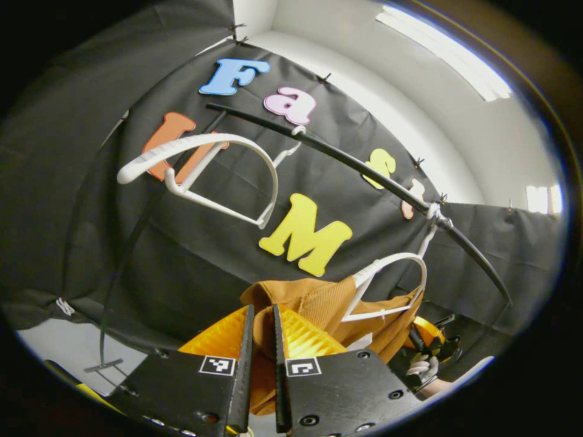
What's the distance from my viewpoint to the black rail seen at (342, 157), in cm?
26 cm from the camera.

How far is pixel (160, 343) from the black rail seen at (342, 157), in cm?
Best guess: 121 cm.

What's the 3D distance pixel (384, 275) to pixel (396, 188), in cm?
The distance is about 79 cm.

